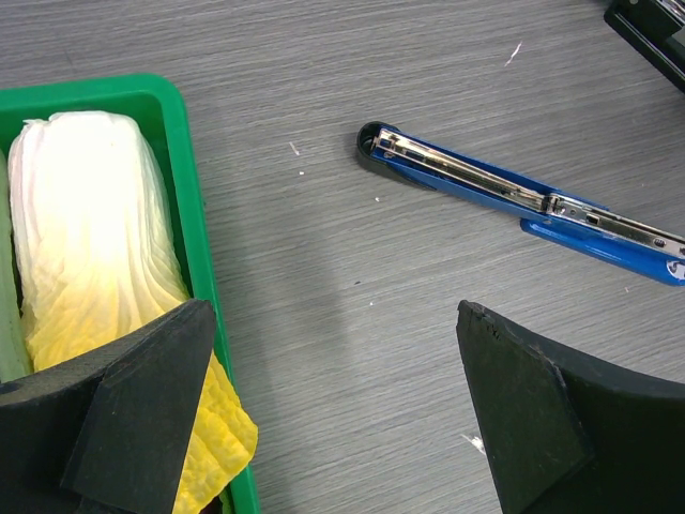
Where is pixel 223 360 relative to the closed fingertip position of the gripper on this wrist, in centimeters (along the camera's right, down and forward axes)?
(-5.9, 3.4, 6.6)

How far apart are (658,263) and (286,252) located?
28.1 centimetres

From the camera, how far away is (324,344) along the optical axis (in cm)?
28.4

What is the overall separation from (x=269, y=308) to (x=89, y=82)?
0.532 ft

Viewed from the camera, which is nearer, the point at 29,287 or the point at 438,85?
the point at 29,287

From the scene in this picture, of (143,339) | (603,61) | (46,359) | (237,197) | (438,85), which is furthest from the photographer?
(603,61)

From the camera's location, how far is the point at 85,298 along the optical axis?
0.607ft

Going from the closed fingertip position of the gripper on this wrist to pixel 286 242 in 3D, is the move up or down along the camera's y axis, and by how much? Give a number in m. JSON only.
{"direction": "up", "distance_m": 0.030}

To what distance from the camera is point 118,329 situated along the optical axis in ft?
0.606

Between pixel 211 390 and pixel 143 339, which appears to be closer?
pixel 143 339

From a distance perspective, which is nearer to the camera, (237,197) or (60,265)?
(60,265)

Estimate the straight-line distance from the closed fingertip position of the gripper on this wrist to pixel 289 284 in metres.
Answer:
0.138

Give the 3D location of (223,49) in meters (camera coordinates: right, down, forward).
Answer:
(-0.083, -0.144, 0.286)

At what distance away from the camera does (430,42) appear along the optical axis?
31.1cm

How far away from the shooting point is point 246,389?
0.901ft

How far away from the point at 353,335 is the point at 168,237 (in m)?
0.135

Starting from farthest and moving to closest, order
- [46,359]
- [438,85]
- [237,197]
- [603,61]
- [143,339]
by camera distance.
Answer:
[603,61]
[438,85]
[237,197]
[46,359]
[143,339]

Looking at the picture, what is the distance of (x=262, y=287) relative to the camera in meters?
0.280

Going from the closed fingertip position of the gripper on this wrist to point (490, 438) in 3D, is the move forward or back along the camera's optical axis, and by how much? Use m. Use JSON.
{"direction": "back", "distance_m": 0.031}

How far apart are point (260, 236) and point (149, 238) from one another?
84mm

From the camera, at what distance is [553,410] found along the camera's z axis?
8.3 centimetres

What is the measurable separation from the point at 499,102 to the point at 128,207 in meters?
0.267

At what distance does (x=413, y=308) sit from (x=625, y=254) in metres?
0.167

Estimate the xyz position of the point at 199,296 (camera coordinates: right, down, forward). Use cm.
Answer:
(-7.4, 1.9, 21.5)

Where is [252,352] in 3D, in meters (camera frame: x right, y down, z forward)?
(-0.060, 0.062, 0.277)

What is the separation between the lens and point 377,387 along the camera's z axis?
288 millimetres

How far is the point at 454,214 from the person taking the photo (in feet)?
1.000
